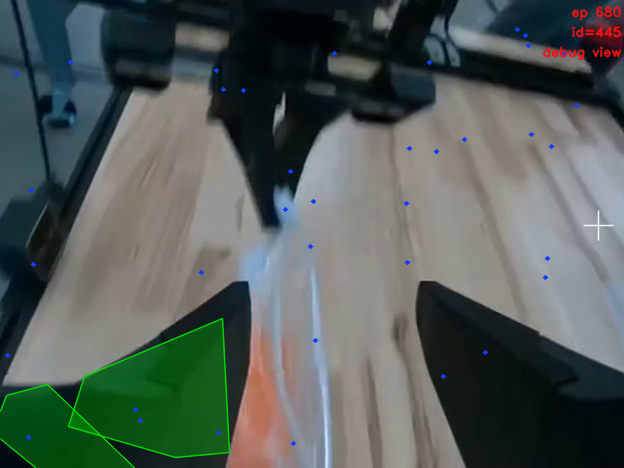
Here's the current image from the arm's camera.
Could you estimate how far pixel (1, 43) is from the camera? ~163.1 cm
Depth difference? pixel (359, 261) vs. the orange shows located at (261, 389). ~9.4 cm
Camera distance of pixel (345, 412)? ~30.4 cm
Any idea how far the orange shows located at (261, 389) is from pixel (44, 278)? ~17.8 cm
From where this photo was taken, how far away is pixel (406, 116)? ~26.8 cm
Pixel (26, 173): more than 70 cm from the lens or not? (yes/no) yes
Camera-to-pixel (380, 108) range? ~26.1 cm
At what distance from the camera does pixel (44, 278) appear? ~30.0 cm
